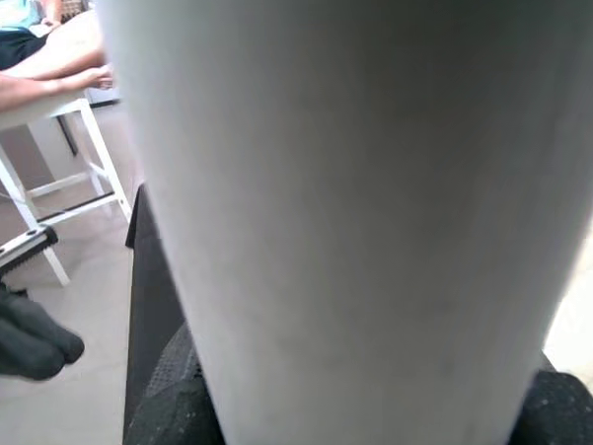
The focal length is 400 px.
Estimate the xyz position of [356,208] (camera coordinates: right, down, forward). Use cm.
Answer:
(0.6, -0.1, 4.2)

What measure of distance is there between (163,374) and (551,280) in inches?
2.33

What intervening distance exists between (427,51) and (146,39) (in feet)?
0.09

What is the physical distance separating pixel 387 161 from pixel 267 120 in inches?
0.49

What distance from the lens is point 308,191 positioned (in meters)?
0.04

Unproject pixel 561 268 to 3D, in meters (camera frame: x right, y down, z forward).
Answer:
(0.034, 0.006, 0.052)

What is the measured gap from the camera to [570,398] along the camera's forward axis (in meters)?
0.06

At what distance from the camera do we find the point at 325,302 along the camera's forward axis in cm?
4.8

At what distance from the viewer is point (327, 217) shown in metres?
0.04

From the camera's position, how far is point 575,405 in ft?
0.20

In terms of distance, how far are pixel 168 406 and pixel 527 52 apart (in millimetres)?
64

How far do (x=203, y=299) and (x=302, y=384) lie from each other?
0.02 m

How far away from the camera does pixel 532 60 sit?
37 millimetres

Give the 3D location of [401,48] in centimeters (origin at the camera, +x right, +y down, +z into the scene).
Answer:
(1.0, -1.6, 3.7)

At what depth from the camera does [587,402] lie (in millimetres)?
62

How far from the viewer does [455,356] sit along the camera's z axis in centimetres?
5.2

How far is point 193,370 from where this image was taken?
0.07 meters
